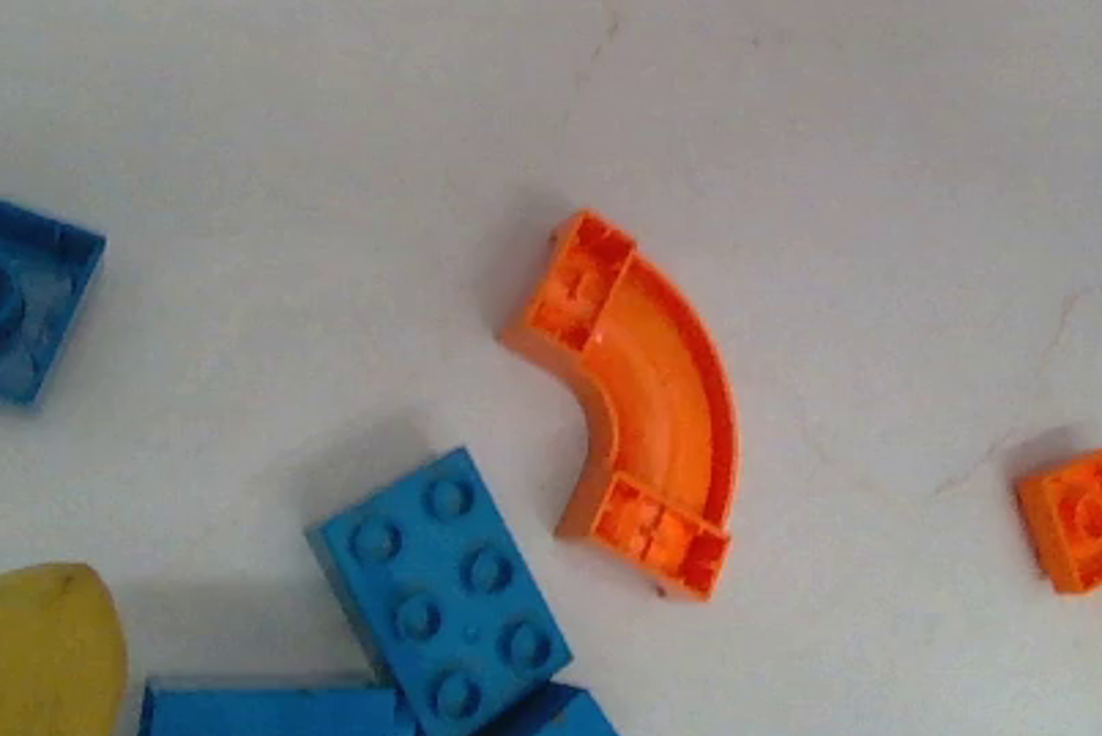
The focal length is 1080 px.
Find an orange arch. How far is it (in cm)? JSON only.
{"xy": [608, 321], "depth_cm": 24.4}
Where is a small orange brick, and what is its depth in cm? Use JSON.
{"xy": [1081, 513], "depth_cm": 28.9}
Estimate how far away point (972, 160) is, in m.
0.326
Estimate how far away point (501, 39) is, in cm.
26.4
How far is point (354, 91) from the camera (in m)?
0.243
